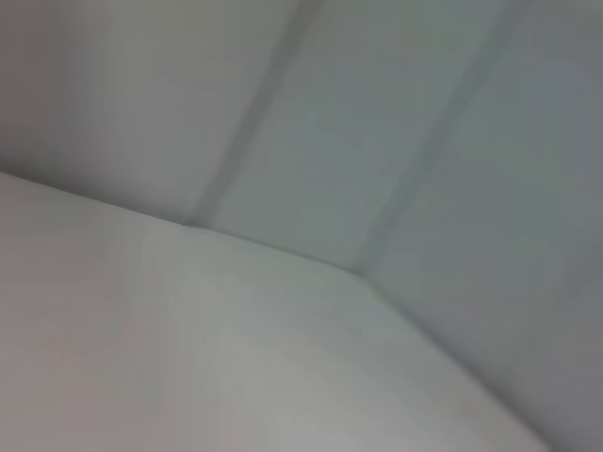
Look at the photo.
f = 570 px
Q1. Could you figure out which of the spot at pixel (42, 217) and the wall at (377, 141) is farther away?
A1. the wall at (377, 141)

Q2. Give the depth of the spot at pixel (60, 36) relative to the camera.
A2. roughly 0.742 m

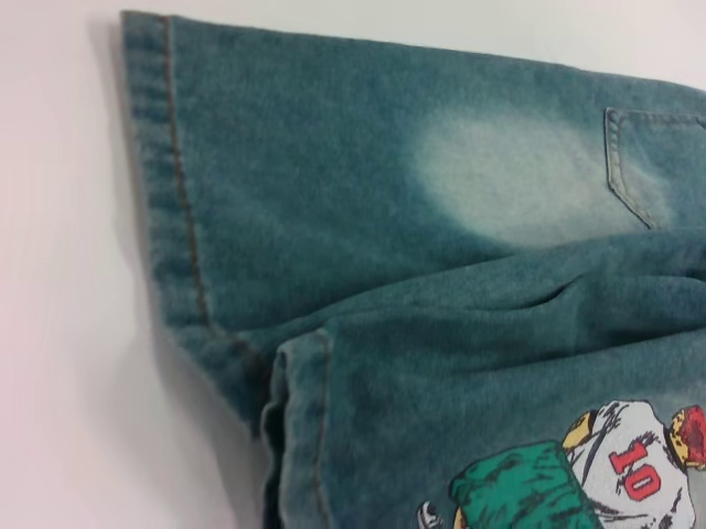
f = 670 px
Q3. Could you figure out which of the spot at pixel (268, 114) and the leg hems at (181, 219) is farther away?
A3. the spot at pixel (268, 114)

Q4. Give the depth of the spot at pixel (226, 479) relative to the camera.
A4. roughly 0.185 m

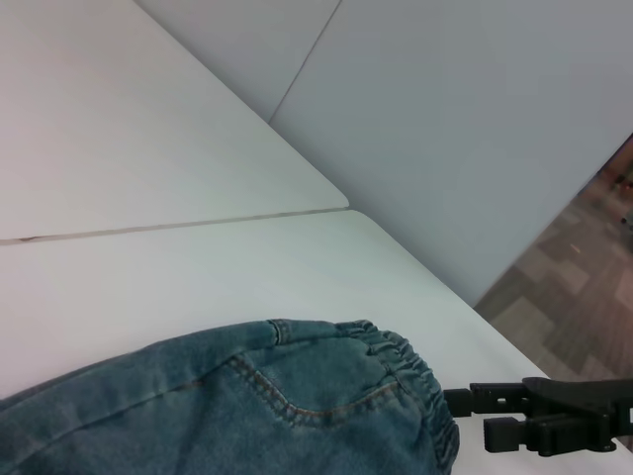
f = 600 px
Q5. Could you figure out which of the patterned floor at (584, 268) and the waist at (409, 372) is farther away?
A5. the patterned floor

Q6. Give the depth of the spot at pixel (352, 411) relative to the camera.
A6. roughly 0.361 m

